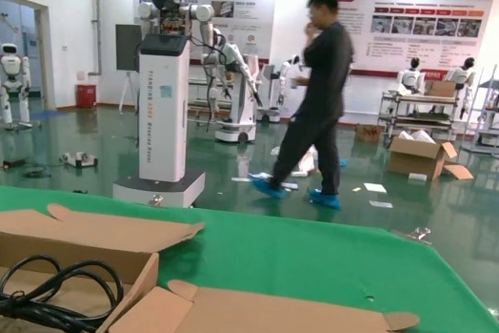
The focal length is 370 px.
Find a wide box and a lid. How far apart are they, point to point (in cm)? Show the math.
Wide box: at (412, 156), depth ~ 432.7 cm
Lid: at (95, 230), depth ~ 64.1 cm
Difference in the image plane ~ 252.8 cm
Depth difference = 432.7 - 64.1 = 368.6 cm
Distance = sqrt(difference in the image plane**2 + depth difference**2) = sqrt(252.8**2 + 368.6**2) = 447.0 cm
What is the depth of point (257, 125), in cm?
678.5
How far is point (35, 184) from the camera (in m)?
3.381
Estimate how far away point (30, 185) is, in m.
3.352
